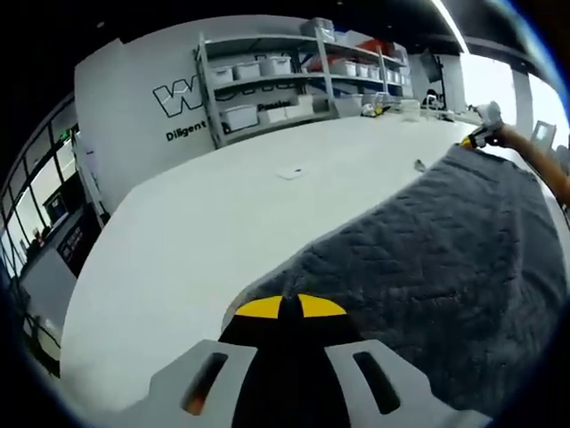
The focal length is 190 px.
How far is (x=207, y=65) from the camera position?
4.246 ft

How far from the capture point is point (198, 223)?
245mm

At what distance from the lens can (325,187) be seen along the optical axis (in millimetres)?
265

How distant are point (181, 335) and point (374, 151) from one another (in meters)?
0.461

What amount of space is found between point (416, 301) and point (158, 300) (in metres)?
0.208

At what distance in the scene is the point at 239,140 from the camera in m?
2.376

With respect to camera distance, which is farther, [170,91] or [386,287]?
[170,91]

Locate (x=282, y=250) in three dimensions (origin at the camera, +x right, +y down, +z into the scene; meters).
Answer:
(-0.006, 0.034, 0.174)

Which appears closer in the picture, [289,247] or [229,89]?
[289,247]

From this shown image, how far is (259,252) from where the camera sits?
0.176m

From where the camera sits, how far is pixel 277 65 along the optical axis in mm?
1663

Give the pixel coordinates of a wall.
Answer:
(134,98)

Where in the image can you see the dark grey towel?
(444, 250)

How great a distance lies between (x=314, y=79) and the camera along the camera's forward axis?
2509 millimetres

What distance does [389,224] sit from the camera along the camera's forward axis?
0.144m

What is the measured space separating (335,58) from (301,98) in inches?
62.01

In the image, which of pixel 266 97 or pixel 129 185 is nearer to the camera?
pixel 129 185

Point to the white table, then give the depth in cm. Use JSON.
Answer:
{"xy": [206, 223], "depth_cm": 24.2}

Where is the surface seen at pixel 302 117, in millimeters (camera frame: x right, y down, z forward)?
(170, -1198, 2138)

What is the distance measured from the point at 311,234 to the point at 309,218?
0.097 feet
